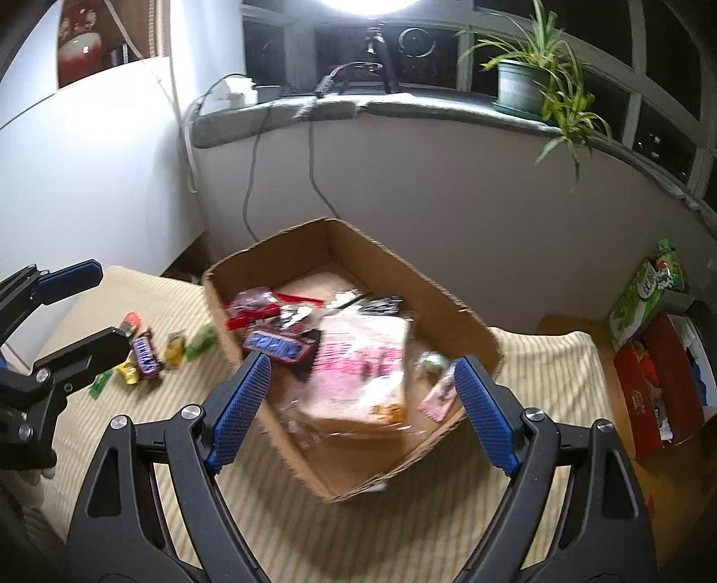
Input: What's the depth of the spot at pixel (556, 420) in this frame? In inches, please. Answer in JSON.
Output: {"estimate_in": 7.1}
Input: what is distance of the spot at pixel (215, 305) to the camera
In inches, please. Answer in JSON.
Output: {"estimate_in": 9.4}
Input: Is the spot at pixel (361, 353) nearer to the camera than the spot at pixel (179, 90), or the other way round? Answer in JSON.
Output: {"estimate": "spot at pixel (361, 353)"}
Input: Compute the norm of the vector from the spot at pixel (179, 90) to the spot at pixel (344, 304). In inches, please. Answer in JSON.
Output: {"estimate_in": 25.6}
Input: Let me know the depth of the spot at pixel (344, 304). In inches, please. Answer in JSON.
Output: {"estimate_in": 11.5}
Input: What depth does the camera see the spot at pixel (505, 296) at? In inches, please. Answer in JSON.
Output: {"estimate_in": 23.0}
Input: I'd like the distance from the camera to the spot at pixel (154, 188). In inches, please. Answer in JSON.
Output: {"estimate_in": 18.7}
